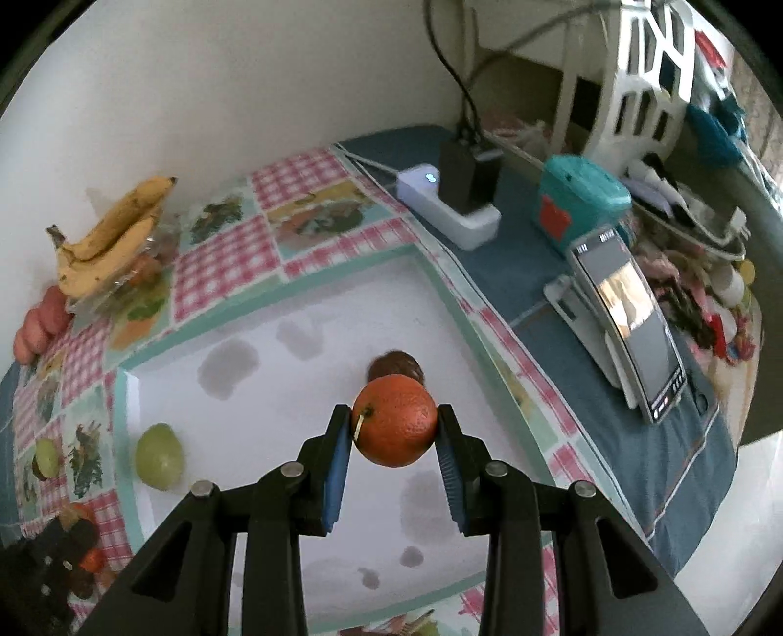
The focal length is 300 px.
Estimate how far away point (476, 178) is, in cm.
21.9
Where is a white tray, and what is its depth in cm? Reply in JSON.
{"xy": [313, 343], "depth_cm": 22.7}
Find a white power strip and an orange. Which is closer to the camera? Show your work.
White power strip: at (471, 230), depth ≈ 25.6 cm
Orange: at (398, 429), depth ≈ 10.2 cm
Depths: 10.2 < 25.6
Answer: orange
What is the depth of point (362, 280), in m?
0.244
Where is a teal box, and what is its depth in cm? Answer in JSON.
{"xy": [580, 197], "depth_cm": 20.6}
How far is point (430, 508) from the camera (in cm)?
16.7
